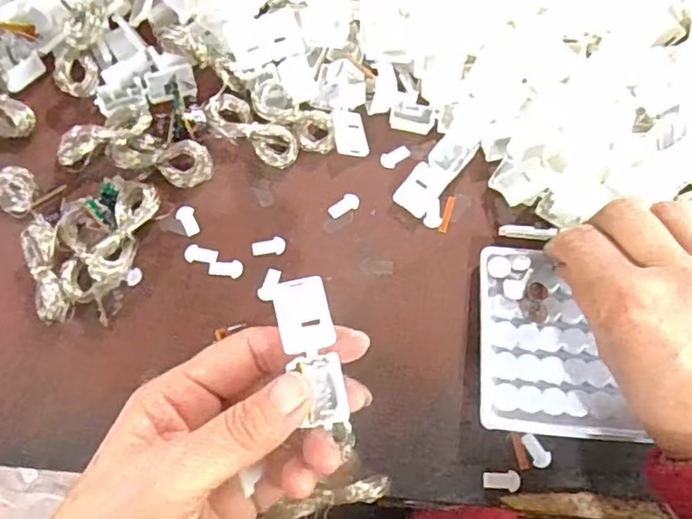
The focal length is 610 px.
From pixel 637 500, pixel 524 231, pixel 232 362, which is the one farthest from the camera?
pixel 524 231

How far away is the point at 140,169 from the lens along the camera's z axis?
34.5 cm

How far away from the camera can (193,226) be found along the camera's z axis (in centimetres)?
34.2

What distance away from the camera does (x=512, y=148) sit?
1.133 feet

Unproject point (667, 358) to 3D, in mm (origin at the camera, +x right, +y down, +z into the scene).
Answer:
(125, 38, 239)

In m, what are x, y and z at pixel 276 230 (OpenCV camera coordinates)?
(-0.039, -0.016, 0.341)

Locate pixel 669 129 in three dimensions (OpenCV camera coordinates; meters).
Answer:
(0.183, -0.073, 0.347)

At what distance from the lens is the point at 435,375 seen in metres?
0.318

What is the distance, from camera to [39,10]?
14.25 inches

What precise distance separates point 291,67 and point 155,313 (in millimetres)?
162

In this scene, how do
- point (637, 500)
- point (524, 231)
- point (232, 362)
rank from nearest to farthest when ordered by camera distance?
point (232, 362)
point (637, 500)
point (524, 231)

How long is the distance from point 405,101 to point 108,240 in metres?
0.184

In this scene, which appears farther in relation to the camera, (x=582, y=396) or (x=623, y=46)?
(x=623, y=46)

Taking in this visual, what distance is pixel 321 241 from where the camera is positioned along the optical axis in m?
0.339

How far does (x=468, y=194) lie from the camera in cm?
35.0

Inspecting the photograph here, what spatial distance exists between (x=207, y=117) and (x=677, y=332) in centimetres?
25.9

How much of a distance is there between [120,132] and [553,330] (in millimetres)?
259

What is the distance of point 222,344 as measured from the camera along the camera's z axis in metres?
0.242

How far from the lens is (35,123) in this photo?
354 mm

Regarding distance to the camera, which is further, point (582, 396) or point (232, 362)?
point (582, 396)

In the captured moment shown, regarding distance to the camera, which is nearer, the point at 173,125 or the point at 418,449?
the point at 418,449

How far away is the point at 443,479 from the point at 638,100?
0.778 feet

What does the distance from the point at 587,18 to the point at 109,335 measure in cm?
32.1
